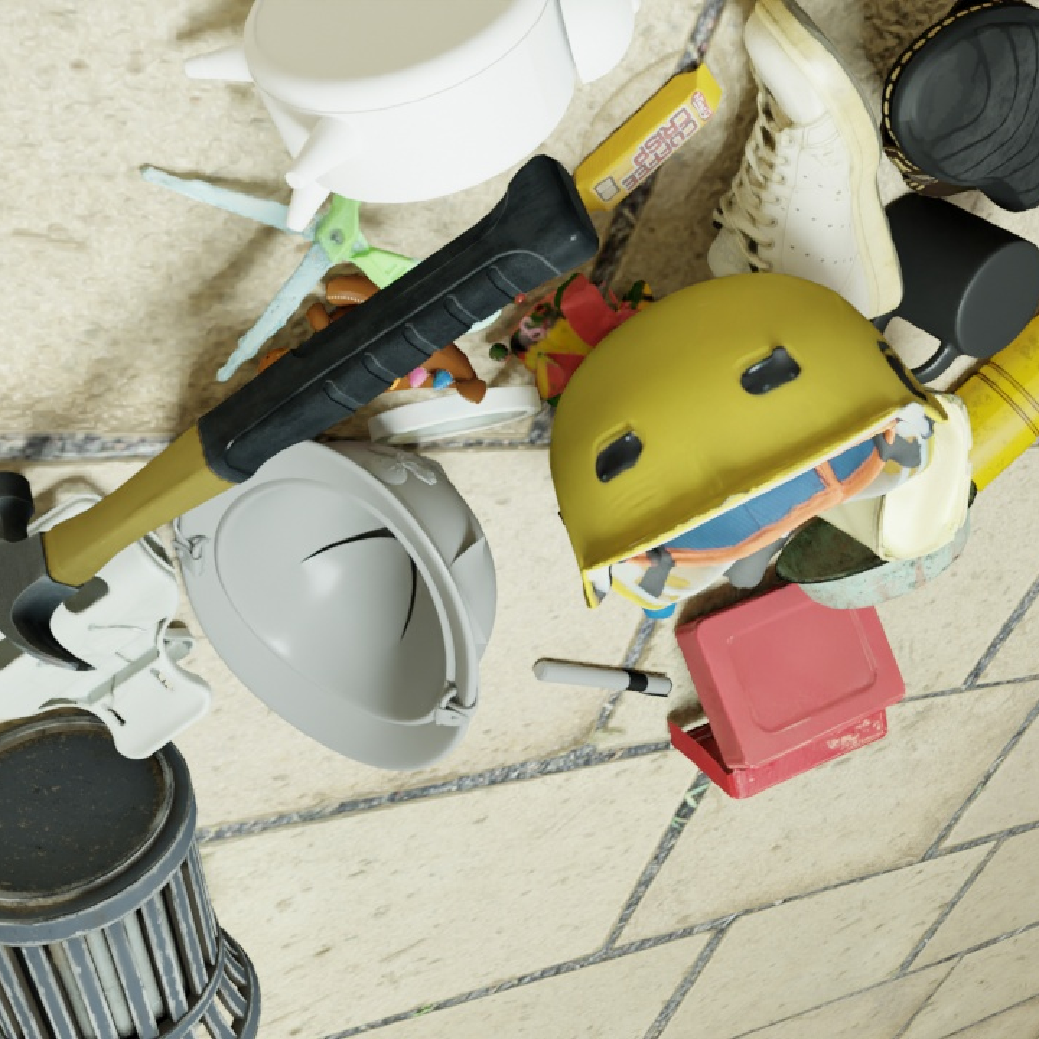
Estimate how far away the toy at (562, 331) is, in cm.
74.9
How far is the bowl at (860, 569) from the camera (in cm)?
96.9
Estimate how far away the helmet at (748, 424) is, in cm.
69.1
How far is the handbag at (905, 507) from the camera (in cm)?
88.8
